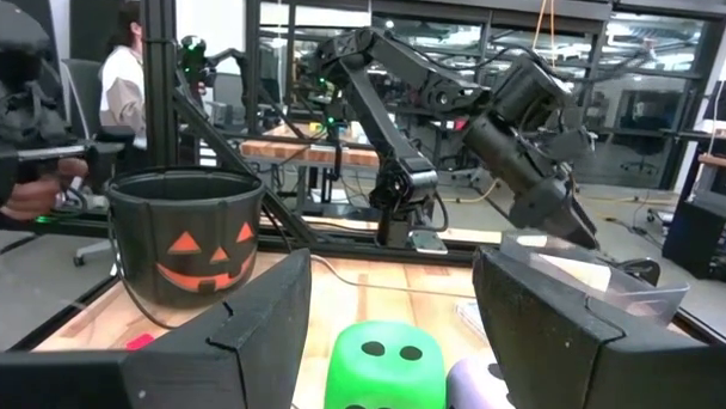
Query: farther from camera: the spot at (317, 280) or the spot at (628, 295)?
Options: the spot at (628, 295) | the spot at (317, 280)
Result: the spot at (317, 280)
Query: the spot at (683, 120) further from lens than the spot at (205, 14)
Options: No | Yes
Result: Yes
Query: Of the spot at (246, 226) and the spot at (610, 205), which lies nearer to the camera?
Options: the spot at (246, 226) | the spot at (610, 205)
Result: the spot at (246, 226)
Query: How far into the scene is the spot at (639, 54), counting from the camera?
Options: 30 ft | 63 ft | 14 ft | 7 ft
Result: 14 ft
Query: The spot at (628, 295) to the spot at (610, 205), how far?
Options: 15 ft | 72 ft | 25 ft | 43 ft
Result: 15 ft
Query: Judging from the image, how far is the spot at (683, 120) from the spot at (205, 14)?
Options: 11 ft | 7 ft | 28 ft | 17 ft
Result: 17 ft
